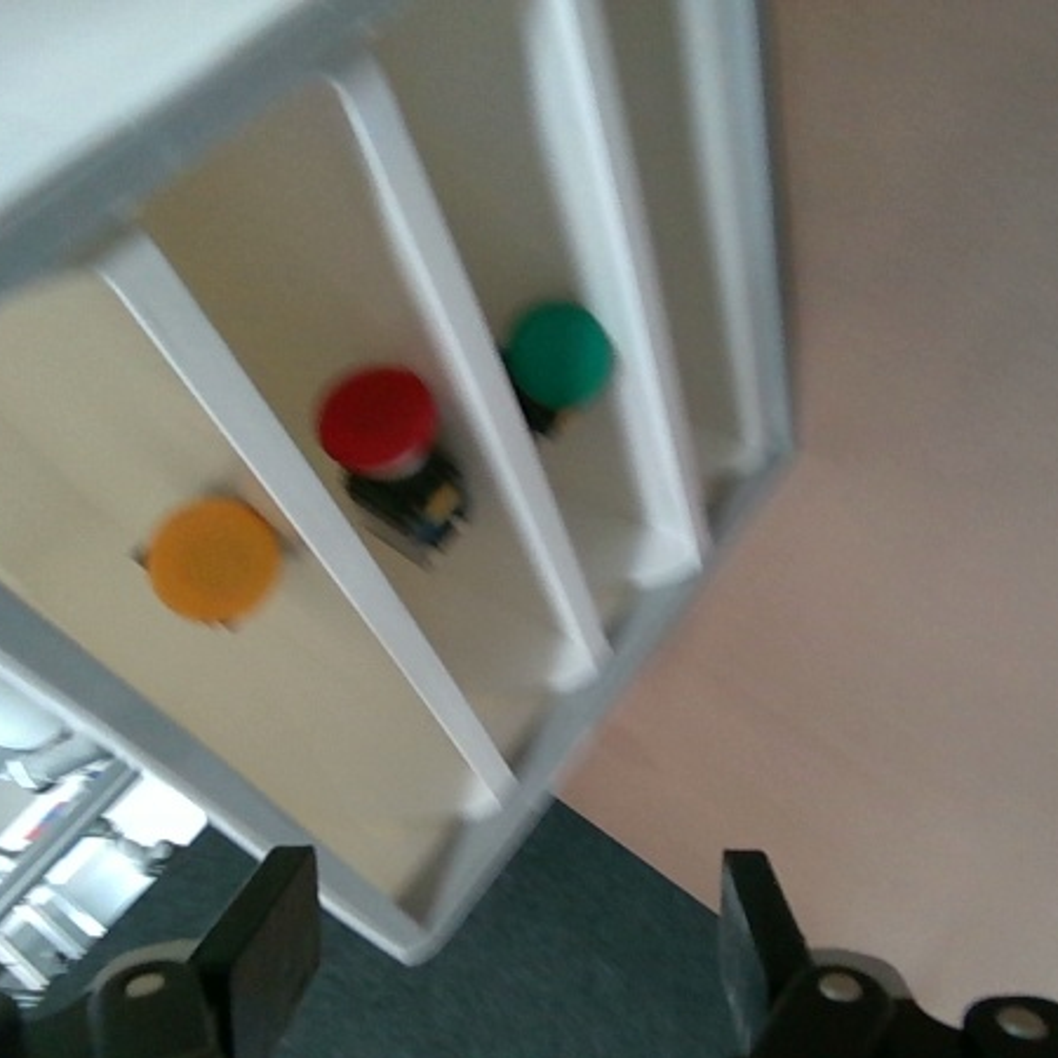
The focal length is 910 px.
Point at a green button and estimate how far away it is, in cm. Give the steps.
Location: (558, 353)
Endpoints: (559, 304), (559, 407)
Apparent size = 407 − 304 = 103 px
Physical size ≈ 3.7 cm
Depth = focal length × physical size ÷ apparent size = 910 × 3.7 ÷ 103 = 32.7 cm
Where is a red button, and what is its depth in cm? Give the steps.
Location: (375, 417)
Endpoints: (316, 422), (438, 422)
Apparent size = 438 − 316 = 122 px
Physical size ≈ 3.9 cm
Depth = focal length × physical size ÷ apparent size = 910 × 3.9 ÷ 122 = 29.1 cm
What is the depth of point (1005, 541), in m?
0.41
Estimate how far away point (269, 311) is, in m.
0.27
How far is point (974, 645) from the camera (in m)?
0.48
